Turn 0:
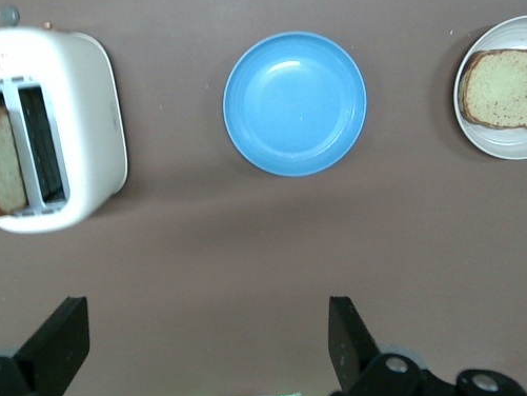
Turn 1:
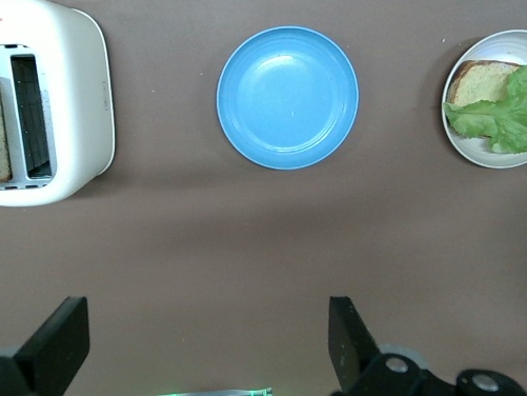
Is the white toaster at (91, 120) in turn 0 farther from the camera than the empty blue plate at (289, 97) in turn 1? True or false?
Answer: False
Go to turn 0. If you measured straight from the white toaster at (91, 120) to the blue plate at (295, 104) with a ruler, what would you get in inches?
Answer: 10.9 inches
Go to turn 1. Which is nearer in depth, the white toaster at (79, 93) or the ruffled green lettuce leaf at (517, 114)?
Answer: The white toaster
